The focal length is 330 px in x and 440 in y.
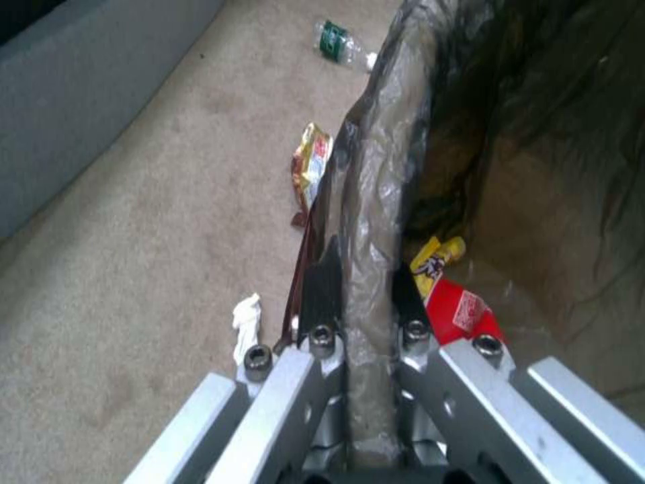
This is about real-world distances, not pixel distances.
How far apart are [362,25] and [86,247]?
875 millimetres

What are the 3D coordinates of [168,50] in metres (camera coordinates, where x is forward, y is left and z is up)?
(0.731, 0.343, 0.326)

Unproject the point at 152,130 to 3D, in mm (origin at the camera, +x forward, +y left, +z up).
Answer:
(675, 348, 176)

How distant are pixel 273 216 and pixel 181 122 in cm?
28.0

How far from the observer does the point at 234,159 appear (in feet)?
2.165

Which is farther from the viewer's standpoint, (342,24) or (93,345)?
(342,24)

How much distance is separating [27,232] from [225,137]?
0.352 meters

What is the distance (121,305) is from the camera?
483 mm

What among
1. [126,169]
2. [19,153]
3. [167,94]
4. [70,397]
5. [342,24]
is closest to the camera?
[70,397]

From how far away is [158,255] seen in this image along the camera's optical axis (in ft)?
1.744

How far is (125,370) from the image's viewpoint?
0.442 m

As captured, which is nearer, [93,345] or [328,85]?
[93,345]

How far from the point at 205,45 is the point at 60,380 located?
2.215 feet

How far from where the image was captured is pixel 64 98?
529 mm

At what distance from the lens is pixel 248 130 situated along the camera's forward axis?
706mm

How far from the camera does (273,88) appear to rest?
0.794 meters

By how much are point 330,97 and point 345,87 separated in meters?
0.054

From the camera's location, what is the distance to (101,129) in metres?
0.606

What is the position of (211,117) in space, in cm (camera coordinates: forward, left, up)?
(71.6, 23.9, 20.7)

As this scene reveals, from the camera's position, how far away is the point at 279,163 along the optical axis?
2.193 feet

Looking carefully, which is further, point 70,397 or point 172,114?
point 172,114

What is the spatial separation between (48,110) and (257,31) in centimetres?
55.6

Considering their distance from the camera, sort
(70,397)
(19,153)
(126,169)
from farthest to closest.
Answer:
(126,169), (19,153), (70,397)
